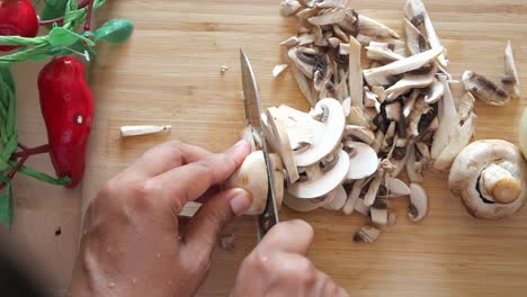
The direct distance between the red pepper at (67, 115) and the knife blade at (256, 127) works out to 119 millimetres.
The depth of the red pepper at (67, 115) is 590 millimetres.
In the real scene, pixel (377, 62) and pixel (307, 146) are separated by 78 millimetres, point to point.
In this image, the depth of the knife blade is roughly 575 millimetres.
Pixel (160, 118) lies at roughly 606 millimetres from the camera.
